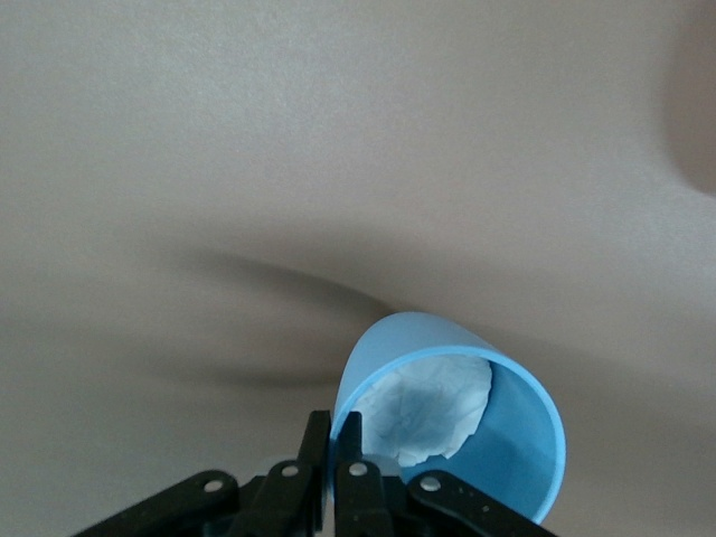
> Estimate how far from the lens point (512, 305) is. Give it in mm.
250 mm.
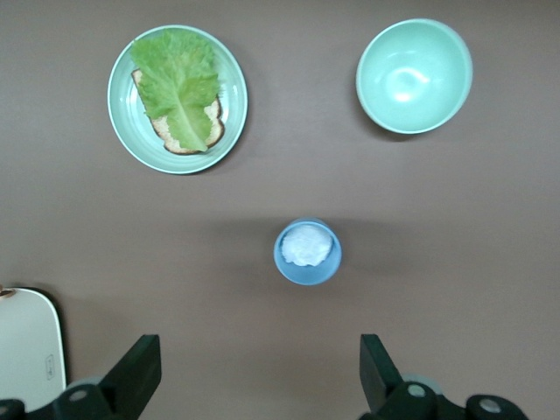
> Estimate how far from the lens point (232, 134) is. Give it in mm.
482 mm.
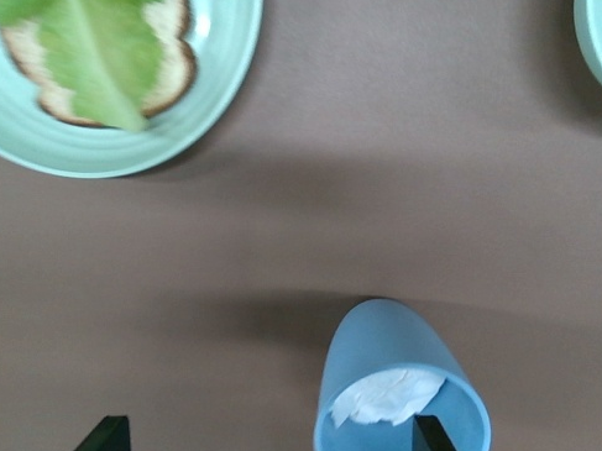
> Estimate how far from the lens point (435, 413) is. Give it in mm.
268 mm.
